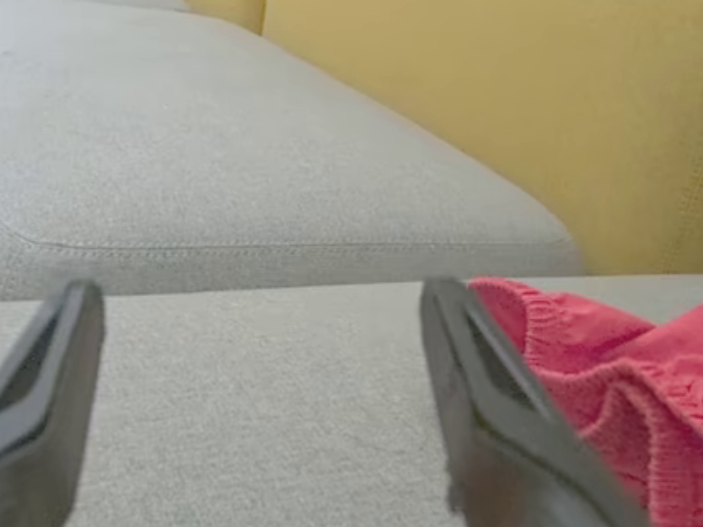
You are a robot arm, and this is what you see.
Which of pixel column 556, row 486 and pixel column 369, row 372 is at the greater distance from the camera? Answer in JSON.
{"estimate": "pixel column 369, row 372"}

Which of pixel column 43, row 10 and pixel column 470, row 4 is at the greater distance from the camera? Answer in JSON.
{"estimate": "pixel column 43, row 10"}

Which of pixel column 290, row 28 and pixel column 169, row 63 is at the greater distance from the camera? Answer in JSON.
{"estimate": "pixel column 290, row 28"}

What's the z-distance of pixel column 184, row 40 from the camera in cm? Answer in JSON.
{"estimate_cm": 118.1}

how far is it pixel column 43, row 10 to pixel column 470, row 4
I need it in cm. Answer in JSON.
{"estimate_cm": 68.3}

